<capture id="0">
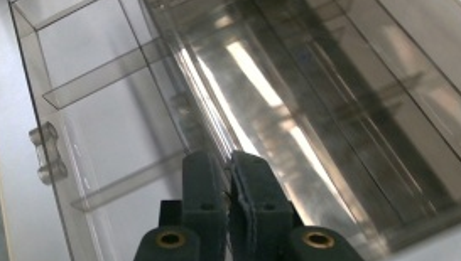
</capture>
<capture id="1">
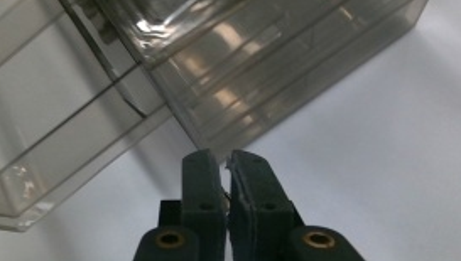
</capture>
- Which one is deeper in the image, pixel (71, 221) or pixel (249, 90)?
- Pixel (71, 221).
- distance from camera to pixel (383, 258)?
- 6.7 inches.
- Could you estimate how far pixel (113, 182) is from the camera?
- 8.1 inches.
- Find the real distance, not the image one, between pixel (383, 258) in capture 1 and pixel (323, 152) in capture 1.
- 2.2 inches.
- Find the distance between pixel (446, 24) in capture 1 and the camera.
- 8.3 inches.
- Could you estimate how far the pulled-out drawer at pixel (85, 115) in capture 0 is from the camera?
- 11.5 inches.
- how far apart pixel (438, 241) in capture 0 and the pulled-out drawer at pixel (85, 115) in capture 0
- 10.5 inches.
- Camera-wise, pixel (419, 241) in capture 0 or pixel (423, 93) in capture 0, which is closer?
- Pixel (419, 241) in capture 0.
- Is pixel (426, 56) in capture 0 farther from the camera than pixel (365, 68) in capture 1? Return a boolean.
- True
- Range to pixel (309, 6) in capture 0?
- 12.0 inches.
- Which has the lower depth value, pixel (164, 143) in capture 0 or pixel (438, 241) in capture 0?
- Pixel (438, 241) in capture 0.
